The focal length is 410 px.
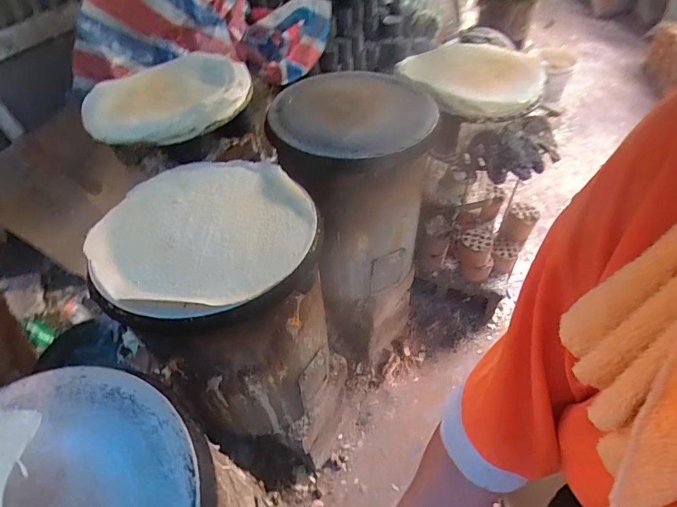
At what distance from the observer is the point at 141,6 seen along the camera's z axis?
132.3cm

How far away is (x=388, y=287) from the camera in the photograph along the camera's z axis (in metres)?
1.172

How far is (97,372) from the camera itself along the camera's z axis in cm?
52.6

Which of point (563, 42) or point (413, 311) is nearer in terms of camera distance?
point (413, 311)

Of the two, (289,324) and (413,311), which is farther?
(413,311)

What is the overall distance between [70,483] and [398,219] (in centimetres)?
77.7

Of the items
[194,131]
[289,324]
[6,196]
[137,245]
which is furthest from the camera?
[6,196]

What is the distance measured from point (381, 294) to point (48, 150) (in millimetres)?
1362

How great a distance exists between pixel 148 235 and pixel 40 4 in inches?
54.83

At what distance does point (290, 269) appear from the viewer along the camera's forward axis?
626mm

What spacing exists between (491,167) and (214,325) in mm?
785

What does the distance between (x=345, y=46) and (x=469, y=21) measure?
3.950 feet

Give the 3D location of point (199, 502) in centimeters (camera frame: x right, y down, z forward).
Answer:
(-14.6, 26.2, 43.3)

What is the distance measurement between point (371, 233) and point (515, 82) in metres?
0.580

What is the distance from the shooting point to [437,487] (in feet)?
1.196

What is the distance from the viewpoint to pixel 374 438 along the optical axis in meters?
1.260

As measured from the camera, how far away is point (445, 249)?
1.340 metres

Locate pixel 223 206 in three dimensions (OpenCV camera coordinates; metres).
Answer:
(-0.207, -0.085, 0.739)

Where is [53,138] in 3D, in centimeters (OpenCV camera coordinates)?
(-103.7, -41.8, 150.2)

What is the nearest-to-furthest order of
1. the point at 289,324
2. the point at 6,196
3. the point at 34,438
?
the point at 34,438
the point at 289,324
the point at 6,196

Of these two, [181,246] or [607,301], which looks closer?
[607,301]

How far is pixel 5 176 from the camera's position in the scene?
158.6 cm

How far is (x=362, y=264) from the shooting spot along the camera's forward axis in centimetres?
106.8
